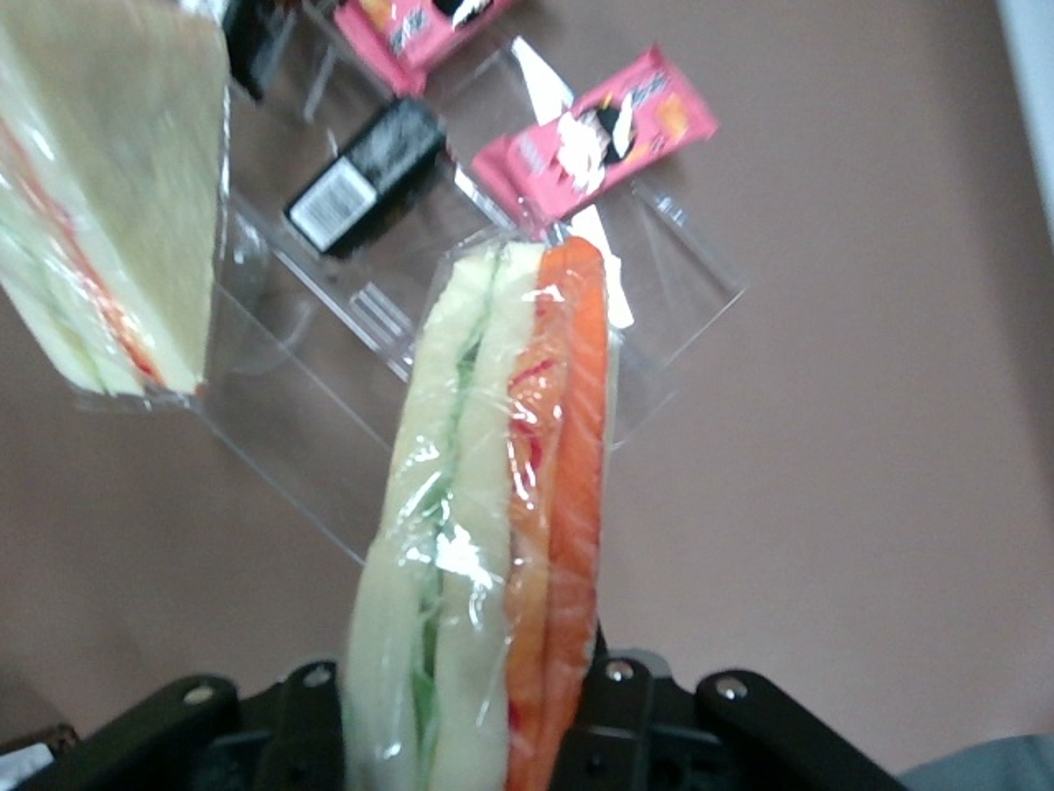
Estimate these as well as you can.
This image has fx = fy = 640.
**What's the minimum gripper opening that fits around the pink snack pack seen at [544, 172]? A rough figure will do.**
2 in.

